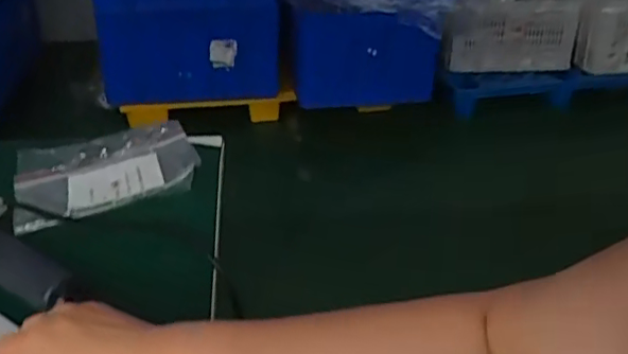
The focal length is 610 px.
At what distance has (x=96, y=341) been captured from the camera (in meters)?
0.359

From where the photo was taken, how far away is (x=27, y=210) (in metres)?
0.592

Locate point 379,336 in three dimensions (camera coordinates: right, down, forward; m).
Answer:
(0.039, 0.098, 0.385)

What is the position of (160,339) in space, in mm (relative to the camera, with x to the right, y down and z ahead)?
(-93, 99, 370)

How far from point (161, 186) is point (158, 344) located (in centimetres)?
27.3

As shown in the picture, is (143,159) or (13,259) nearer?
(13,259)

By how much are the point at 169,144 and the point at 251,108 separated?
62.17 inches

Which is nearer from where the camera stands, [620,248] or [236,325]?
[620,248]

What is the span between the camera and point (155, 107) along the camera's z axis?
2.246m

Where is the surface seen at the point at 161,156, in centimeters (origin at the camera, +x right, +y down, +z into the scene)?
(-16.9, -2.3, 66.9)

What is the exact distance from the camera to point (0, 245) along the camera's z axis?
1.679 ft

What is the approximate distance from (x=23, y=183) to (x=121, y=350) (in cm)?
36.5

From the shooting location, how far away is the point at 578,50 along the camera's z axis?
2.444 m

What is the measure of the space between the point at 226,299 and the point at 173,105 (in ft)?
6.077

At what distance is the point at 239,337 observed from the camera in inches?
14.64

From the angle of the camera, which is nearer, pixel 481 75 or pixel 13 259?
pixel 13 259

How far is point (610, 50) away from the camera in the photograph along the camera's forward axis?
242.6cm

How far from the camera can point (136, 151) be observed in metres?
0.702

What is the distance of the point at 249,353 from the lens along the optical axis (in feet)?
1.203

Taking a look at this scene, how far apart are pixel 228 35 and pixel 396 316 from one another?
6.160ft

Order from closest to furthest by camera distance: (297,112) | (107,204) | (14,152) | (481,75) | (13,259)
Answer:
(13,259) → (107,204) → (14,152) → (297,112) → (481,75)

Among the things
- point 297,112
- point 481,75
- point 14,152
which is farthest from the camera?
point 481,75

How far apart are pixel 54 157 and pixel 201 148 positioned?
17.3 cm
